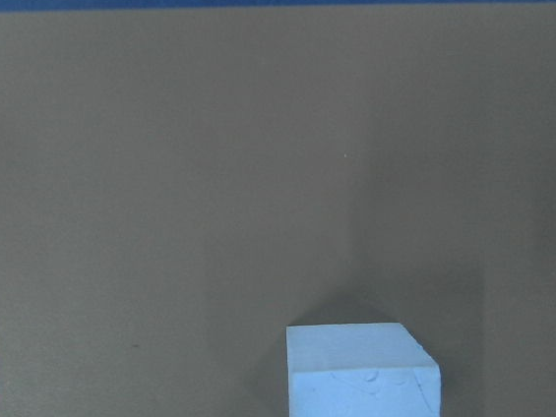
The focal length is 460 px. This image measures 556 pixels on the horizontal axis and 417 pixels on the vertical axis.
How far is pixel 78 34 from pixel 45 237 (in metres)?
0.108

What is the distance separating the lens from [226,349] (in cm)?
25.1

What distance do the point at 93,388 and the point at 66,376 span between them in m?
0.017

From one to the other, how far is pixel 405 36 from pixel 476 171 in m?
0.080

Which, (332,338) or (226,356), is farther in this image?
(226,356)

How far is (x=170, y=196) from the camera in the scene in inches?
9.55

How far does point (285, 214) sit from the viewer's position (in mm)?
245

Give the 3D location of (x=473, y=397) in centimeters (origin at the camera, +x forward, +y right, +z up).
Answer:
(25.5, 10.9, -10.5)

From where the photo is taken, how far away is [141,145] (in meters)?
0.240

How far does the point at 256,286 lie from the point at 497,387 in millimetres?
146

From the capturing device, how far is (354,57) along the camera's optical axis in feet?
0.780

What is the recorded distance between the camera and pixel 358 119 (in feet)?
0.790

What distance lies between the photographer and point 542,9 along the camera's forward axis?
23.7 cm

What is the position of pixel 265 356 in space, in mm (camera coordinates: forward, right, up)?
(251, -7, -81)

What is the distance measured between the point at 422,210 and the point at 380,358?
0.085 metres

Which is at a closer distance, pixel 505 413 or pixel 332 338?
pixel 332 338

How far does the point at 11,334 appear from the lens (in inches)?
9.76

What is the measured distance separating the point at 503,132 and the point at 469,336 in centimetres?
11.2

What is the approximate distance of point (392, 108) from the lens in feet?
0.789

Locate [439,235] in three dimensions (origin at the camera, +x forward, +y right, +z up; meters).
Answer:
(0.247, 0.087, -0.015)
